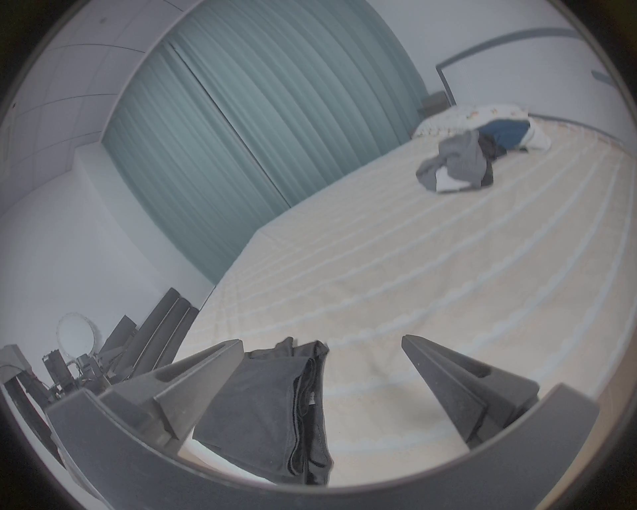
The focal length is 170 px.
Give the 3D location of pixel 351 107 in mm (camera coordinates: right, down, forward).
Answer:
(280, -1236, 1147)

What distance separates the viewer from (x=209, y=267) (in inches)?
82.62

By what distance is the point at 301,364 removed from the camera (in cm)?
24.2

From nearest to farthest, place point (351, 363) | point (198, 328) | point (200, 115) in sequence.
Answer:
point (351, 363), point (198, 328), point (200, 115)

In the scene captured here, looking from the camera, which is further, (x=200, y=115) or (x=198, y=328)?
(x=200, y=115)

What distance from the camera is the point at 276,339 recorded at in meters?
0.340

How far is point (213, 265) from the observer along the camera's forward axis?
82.11 inches

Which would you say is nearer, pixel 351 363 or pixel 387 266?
pixel 351 363

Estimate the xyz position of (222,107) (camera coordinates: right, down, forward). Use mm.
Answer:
(-852, -1309, 1104)

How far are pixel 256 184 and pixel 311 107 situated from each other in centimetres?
84.4

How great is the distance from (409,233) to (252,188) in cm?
157.5

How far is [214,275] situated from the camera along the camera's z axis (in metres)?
2.177

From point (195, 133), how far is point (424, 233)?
6.567ft

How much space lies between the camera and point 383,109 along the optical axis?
1148 mm

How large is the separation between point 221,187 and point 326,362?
1.829 metres

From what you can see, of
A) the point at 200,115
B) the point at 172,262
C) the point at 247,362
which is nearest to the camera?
the point at 247,362

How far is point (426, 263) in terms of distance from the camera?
273mm

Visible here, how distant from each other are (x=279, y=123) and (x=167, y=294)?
2.179 meters

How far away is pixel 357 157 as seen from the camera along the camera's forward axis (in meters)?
1.385

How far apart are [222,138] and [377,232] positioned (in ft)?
5.460

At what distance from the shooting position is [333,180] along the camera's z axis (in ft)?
4.915

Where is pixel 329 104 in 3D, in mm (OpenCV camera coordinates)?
(93, -1245, 1141)
